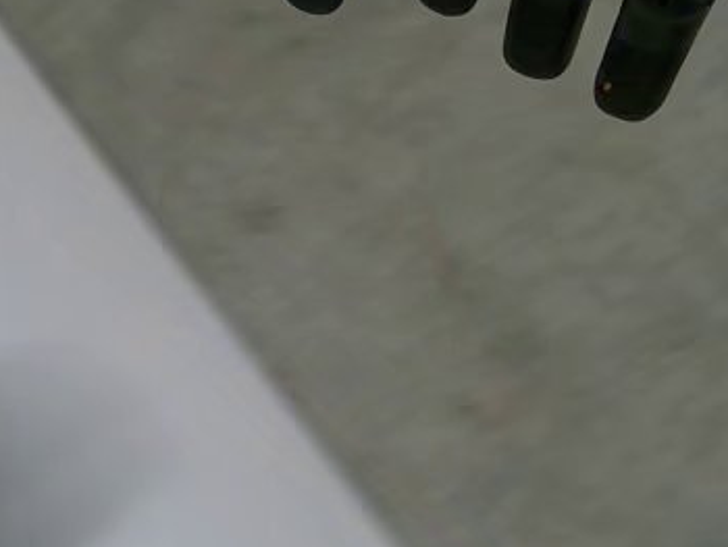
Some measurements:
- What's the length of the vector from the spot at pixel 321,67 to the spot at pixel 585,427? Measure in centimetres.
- It's about 30.9 centimetres.
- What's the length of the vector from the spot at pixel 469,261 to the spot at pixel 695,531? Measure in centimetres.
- It's about 24.1 centimetres.
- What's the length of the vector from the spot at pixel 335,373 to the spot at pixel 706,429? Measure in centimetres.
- It's about 25.3 centimetres.
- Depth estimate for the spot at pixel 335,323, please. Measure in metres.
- Around 0.597 metres.
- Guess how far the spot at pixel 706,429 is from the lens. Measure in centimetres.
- Estimated at 56.6 centimetres.
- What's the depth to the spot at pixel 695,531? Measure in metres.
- 0.576 metres or so.
